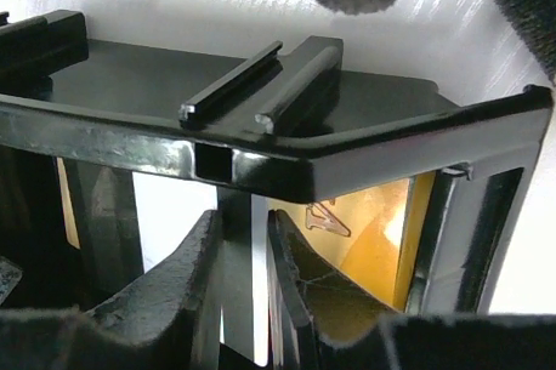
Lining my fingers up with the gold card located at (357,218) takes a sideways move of 3.5 cm right.
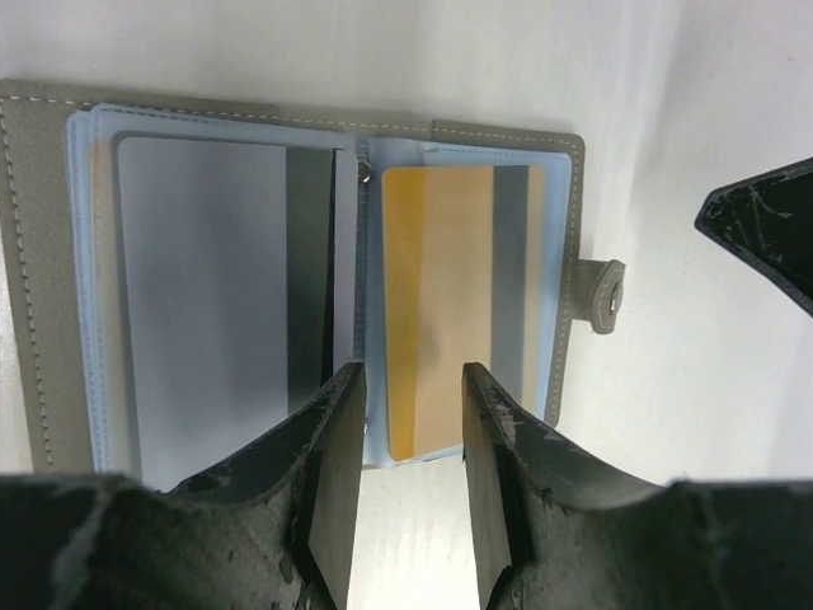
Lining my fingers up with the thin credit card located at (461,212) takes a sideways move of 1.4 cm right.
